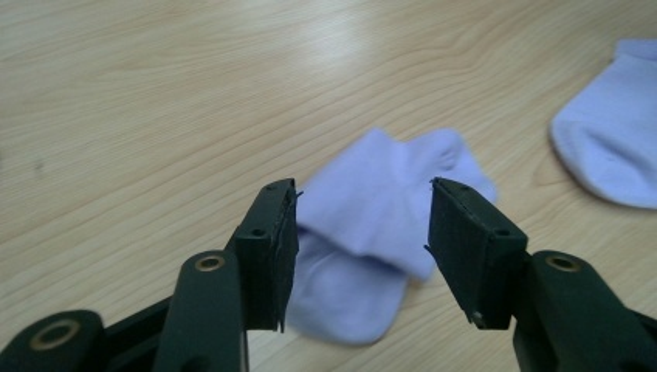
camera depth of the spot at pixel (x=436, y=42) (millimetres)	260
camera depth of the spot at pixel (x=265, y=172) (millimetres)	196
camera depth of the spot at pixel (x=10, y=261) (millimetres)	168
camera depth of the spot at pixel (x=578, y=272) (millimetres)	64
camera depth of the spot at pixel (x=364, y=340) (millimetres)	147
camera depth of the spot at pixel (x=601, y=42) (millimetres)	260
